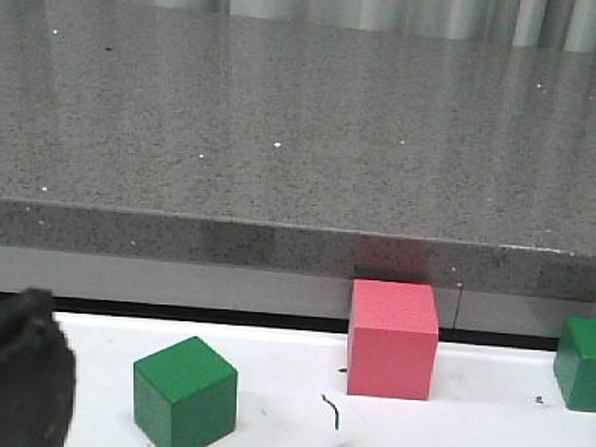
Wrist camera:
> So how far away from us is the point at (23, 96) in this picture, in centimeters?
Its depth is about 74.9 centimeters.
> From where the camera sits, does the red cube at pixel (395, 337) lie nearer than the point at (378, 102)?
yes
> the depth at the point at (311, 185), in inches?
Estimated at 24.4 inches.
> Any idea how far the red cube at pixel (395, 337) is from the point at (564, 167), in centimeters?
About 29.2 centimeters apart.
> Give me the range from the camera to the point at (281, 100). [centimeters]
About 79.6 centimeters.
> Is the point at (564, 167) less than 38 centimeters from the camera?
no
